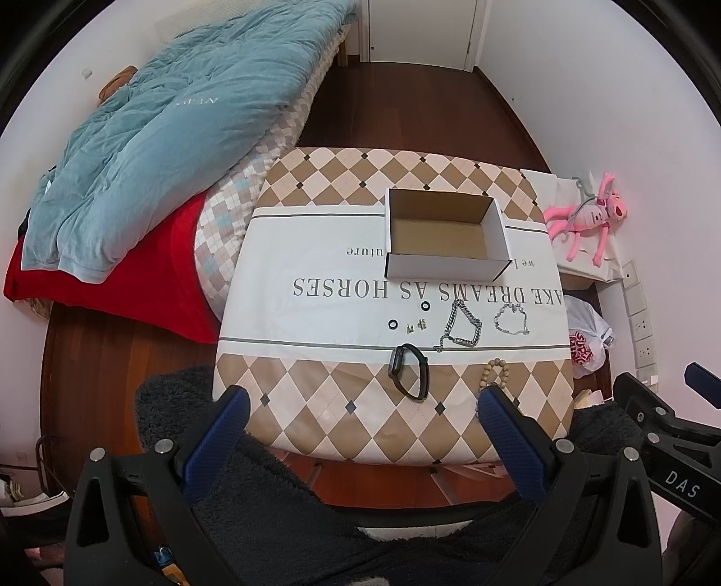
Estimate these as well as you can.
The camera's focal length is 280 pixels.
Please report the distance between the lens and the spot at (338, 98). The camera is separated from the spot at (338, 98) by 52.9 inches.
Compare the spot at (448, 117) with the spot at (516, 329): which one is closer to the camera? From the camera's viewpoint, the closer of the spot at (448, 117) and the spot at (516, 329) is the spot at (516, 329).
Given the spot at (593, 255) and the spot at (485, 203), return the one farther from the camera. Comparing the spot at (593, 255) with the spot at (485, 203), the object at greater depth is the spot at (593, 255).
